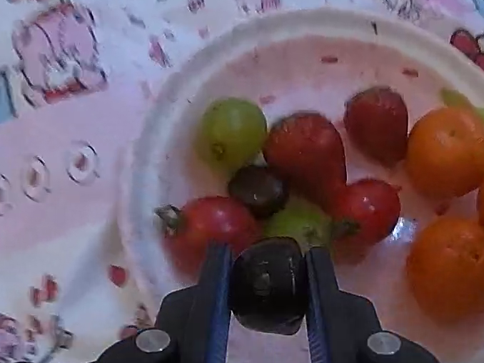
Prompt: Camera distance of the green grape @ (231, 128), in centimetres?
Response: Looks like 17.9 centimetres.

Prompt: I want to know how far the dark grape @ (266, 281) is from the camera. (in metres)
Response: I'd estimate 0.108 metres.

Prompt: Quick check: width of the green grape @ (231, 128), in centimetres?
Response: 2.8 centimetres or so.

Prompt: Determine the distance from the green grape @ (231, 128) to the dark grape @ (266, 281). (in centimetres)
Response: Looks like 8.4 centimetres.

